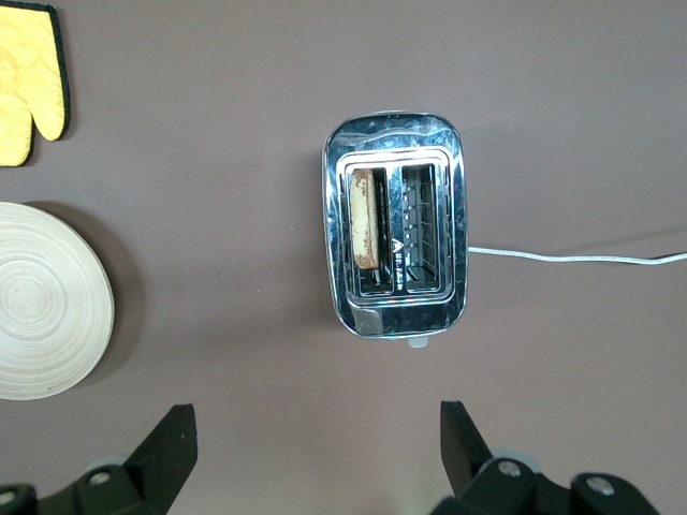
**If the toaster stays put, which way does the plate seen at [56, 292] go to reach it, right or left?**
Right

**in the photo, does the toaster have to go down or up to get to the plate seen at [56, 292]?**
Down

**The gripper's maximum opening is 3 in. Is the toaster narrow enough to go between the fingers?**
No

